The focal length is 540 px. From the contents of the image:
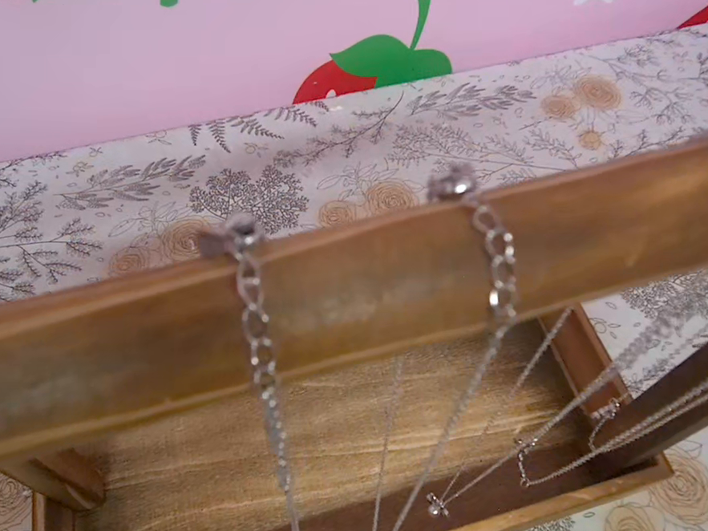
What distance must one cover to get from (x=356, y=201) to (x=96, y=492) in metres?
0.234

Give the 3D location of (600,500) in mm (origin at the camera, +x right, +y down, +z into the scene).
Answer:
(122, 109, 269)

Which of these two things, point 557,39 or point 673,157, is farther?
point 557,39

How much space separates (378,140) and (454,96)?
80mm

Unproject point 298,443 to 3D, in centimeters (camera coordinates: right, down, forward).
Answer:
(-3.1, 9.3, 29.5)

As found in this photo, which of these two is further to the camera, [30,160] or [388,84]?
[388,84]

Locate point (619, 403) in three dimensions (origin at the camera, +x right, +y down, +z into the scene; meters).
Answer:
(0.135, 0.066, 0.278)

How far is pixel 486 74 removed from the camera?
0.464 m

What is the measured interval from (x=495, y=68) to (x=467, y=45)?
0.033m

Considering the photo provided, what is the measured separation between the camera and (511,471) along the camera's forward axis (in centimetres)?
29.2

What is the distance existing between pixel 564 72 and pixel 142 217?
0.365 m

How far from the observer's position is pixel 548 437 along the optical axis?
0.302 metres

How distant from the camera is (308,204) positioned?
1.264 feet

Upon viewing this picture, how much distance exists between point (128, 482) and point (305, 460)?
0.308 ft

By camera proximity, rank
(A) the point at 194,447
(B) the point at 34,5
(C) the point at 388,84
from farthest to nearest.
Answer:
(C) the point at 388,84 → (B) the point at 34,5 → (A) the point at 194,447

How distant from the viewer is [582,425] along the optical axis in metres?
0.306

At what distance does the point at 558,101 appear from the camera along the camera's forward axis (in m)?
0.451

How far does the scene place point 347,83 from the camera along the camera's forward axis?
46.4cm

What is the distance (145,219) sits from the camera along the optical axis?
37.4 centimetres

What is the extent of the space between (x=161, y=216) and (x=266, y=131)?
0.104 meters

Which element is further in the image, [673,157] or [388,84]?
[388,84]

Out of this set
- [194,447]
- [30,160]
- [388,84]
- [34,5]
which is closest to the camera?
[194,447]

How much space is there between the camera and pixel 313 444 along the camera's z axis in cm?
29.5
